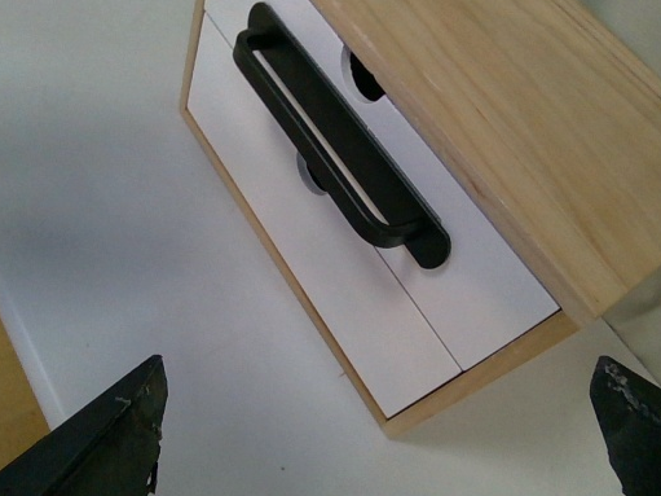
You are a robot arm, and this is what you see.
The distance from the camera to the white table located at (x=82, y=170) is forty-two centimetres.
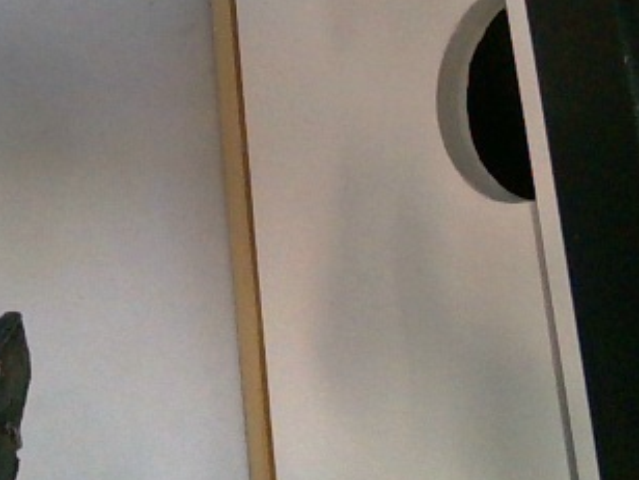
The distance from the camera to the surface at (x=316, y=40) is twenty centimetres.
